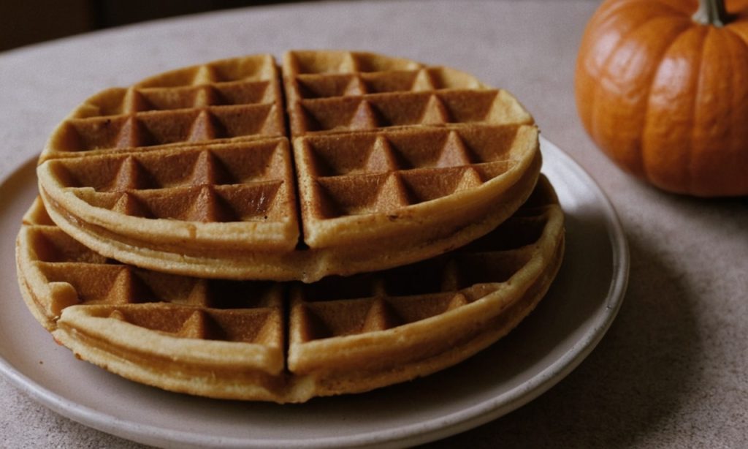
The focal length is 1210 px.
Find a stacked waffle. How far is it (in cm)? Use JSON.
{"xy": [290, 219], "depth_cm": 39.0}
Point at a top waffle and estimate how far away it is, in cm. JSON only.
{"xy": [299, 178], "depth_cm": 42.3}
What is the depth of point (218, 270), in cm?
38.6
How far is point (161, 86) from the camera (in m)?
0.496
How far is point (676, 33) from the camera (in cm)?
49.8
